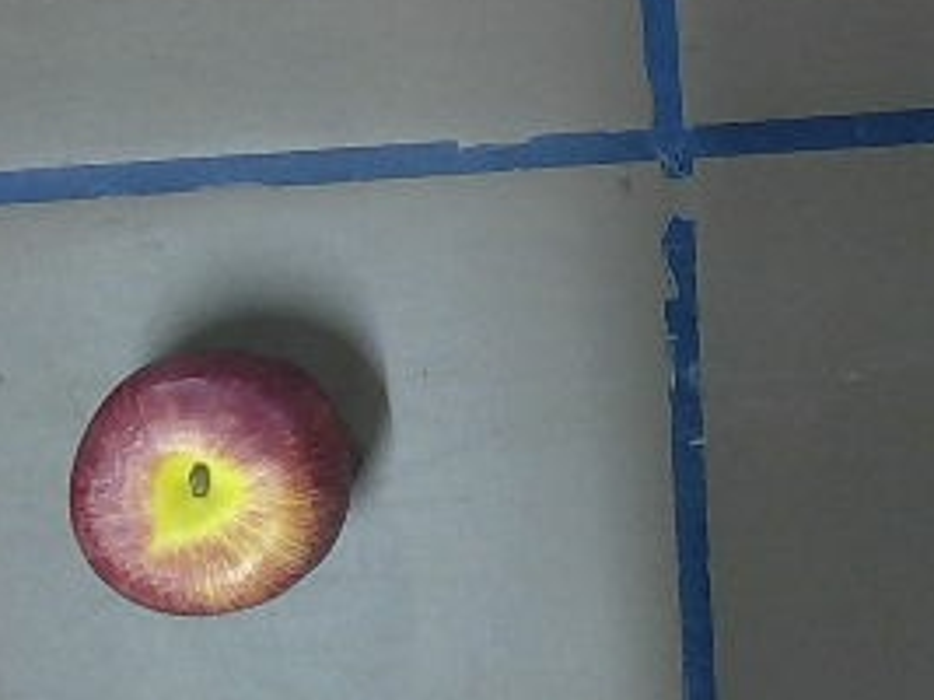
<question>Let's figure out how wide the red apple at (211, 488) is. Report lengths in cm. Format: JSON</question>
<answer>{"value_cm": 7.6}</answer>
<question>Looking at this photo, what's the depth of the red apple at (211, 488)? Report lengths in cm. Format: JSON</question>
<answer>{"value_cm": 44.0}</answer>
